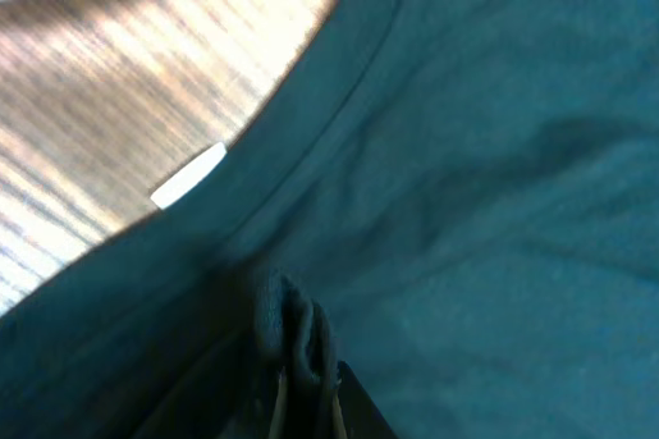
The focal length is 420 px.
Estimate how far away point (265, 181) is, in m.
0.140
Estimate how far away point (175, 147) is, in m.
0.132
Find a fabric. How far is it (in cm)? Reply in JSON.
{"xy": [467, 174], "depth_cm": 16.0}
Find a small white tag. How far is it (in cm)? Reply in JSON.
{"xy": [195, 172], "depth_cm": 13.4}
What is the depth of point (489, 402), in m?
0.164
